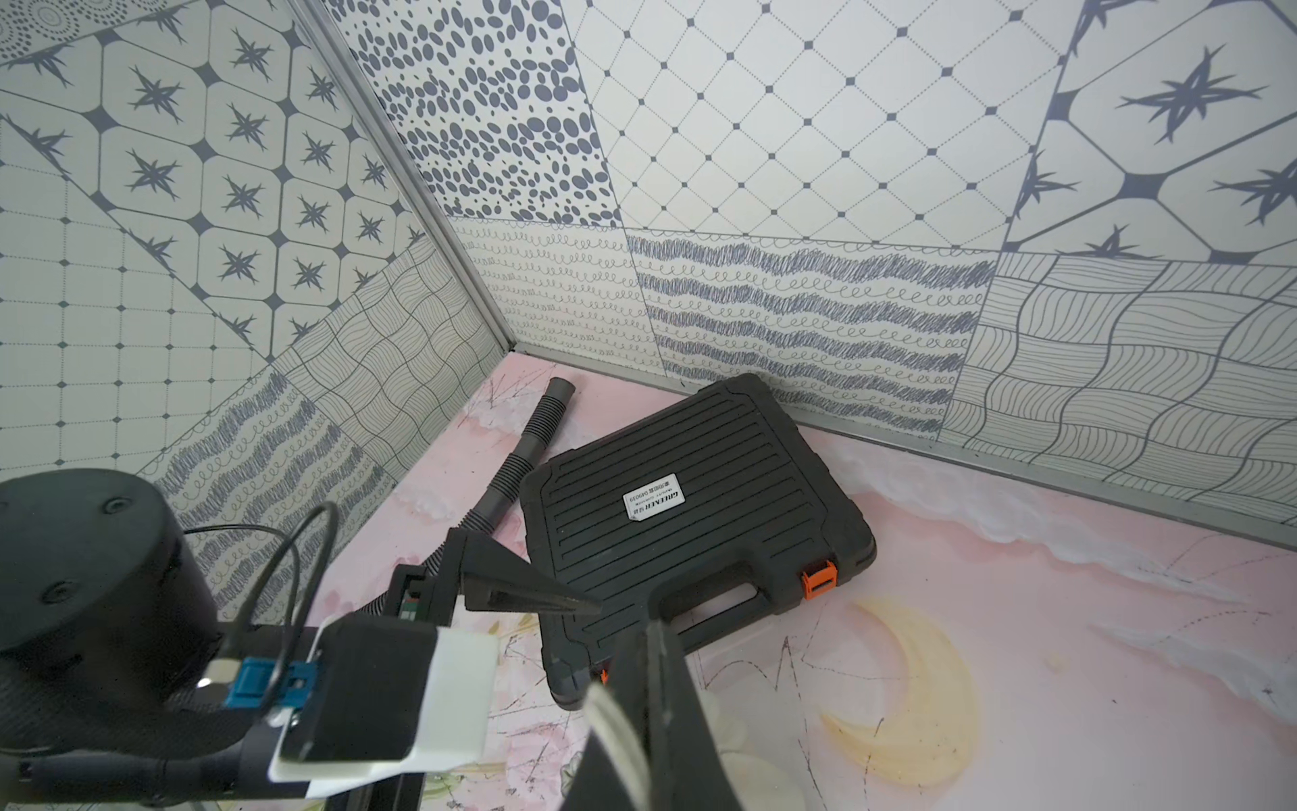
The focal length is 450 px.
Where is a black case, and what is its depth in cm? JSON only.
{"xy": [767, 519], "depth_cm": 50.0}
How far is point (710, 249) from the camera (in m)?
0.563
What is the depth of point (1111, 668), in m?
0.414
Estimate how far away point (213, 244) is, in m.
0.567
